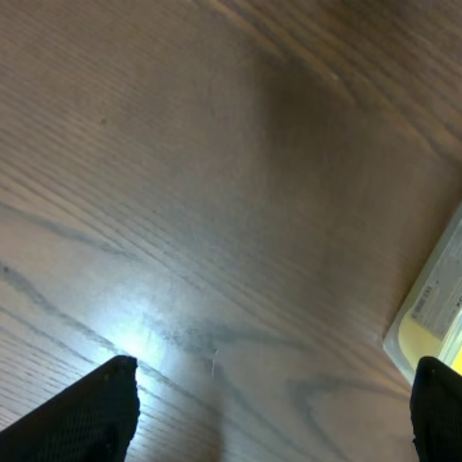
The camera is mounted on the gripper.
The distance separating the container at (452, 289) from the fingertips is 8 inches.
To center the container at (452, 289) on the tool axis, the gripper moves 5 inches right and 3 inches down.
